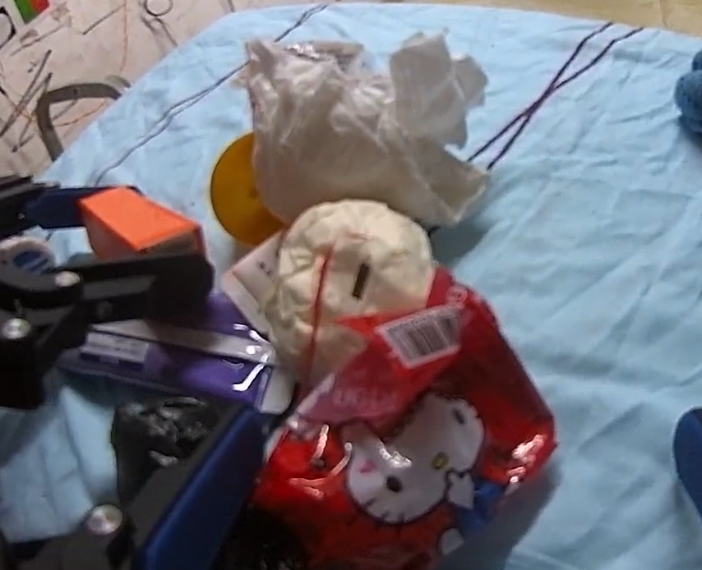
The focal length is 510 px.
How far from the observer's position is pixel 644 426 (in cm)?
11.0

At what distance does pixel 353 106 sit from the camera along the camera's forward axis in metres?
0.145

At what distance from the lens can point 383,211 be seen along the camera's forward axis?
14.6cm

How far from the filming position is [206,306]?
0.170 metres

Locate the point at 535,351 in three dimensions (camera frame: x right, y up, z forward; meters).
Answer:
(0.051, -0.019, 0.134)

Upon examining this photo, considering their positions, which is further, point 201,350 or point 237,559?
point 201,350

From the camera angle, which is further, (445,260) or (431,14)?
(431,14)

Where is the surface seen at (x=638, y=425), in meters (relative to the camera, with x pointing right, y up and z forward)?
(0.072, -0.037, 0.111)

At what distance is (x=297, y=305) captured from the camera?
0.131 m

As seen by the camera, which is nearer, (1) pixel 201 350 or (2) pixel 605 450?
(2) pixel 605 450

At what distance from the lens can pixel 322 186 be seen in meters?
0.151

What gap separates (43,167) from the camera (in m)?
0.897

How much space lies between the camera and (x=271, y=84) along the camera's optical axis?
0.497 ft

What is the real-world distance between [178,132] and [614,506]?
0.280 meters

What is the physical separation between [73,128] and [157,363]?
0.996 metres

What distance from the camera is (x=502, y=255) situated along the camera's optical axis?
158mm

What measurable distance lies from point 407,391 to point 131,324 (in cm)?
11.3

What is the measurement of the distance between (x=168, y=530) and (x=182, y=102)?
0.949ft

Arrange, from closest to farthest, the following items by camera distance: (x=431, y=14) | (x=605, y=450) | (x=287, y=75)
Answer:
(x=605, y=450), (x=287, y=75), (x=431, y=14)

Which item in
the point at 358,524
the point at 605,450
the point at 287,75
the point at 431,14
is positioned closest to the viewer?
the point at 358,524

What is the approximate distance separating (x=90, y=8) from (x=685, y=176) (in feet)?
3.883

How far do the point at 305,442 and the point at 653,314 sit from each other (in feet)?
0.339

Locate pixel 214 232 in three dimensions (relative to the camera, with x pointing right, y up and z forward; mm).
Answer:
(-58, 22, 210)
